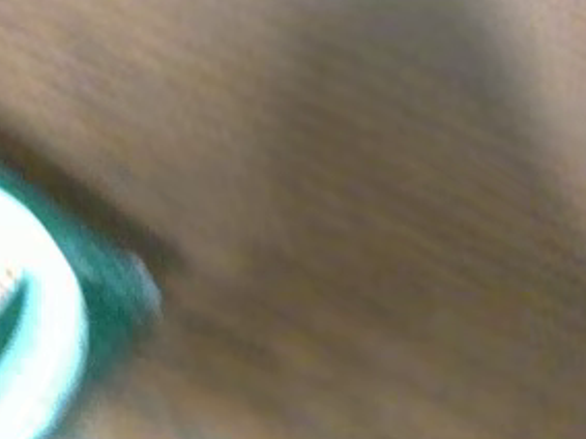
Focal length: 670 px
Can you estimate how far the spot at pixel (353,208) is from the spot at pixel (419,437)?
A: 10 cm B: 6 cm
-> B: 6 cm
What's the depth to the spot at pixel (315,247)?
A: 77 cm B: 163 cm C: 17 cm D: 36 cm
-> C: 17 cm
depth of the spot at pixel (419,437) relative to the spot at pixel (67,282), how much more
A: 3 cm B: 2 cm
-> A: 3 cm
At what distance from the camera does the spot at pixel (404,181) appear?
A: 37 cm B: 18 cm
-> B: 18 cm
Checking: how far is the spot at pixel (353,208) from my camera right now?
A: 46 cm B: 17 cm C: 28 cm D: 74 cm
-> B: 17 cm
